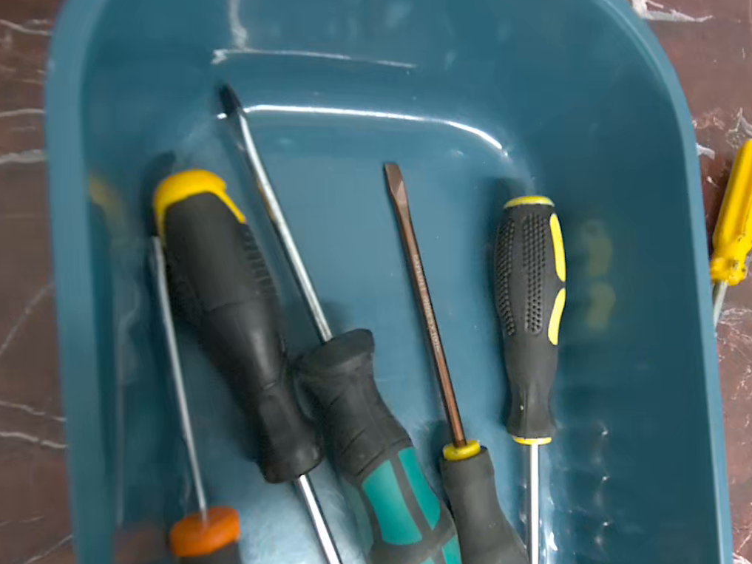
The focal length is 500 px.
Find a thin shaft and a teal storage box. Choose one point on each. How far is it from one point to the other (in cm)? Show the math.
Thin shaft: at (392, 169), depth ≈ 17.7 cm
Teal storage box: at (407, 40), depth ≈ 14.8 cm
Offset across the image ≈ 2.7 cm
Depth offset = 17.7 − 14.8 = 2.9 cm
Distance = √(offset across the image² + depth offset²) = √(2.7² + 2.9²) = 4.0 cm
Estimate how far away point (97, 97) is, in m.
0.096
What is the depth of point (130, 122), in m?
0.116
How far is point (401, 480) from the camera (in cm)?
14.9
